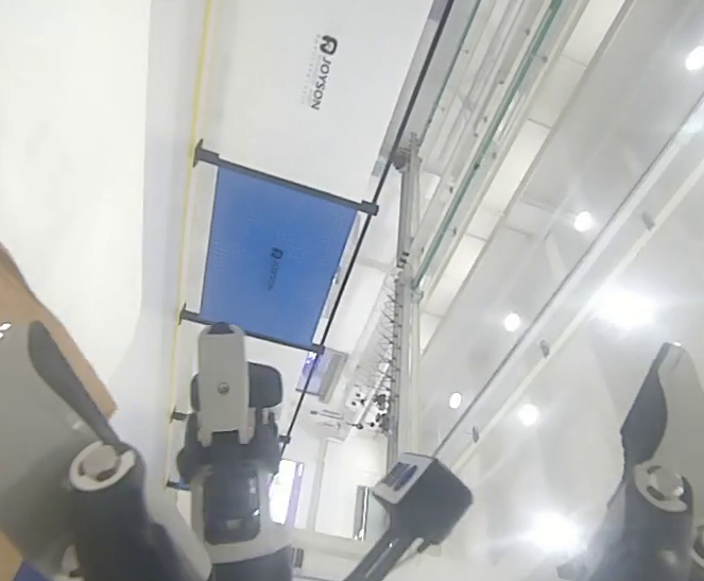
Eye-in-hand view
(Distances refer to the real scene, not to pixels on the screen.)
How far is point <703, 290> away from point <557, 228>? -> Roughly 162 centimetres.
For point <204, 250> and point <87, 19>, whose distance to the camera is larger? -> Point <204, 250>.
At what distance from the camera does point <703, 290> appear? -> Roughly 441 centimetres.
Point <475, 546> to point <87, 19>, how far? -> Roughly 736 centimetres.
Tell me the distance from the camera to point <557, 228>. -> Roughly 551 centimetres.
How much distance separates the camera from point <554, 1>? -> Roughly 438 centimetres.
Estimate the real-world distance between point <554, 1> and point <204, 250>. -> Roughly 365 centimetres.
